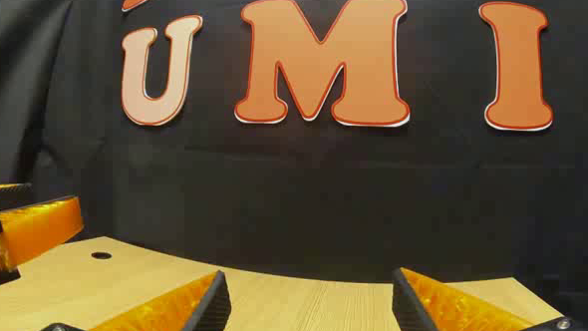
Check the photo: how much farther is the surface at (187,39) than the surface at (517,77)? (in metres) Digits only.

0.233

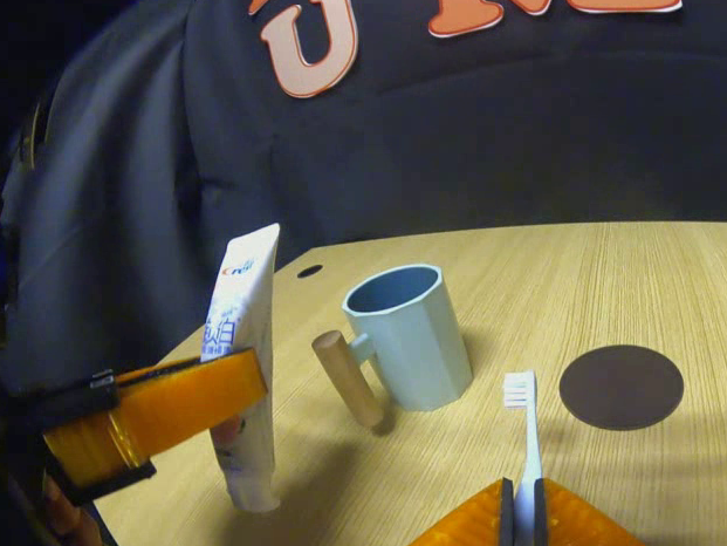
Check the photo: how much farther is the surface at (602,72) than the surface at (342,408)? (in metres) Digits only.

0.076

